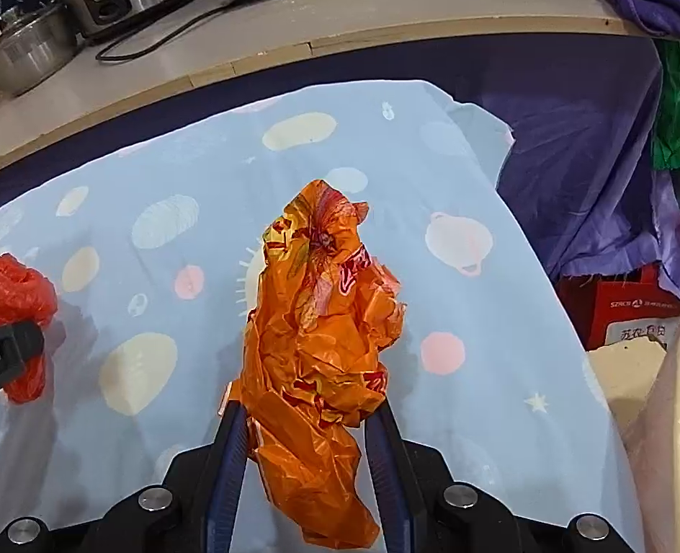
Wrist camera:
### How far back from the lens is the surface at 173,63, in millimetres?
406

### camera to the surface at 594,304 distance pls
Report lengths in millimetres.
597

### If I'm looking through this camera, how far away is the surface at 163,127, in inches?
15.6

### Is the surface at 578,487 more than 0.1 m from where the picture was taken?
yes

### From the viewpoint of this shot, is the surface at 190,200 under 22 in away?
yes

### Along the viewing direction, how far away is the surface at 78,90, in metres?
0.463

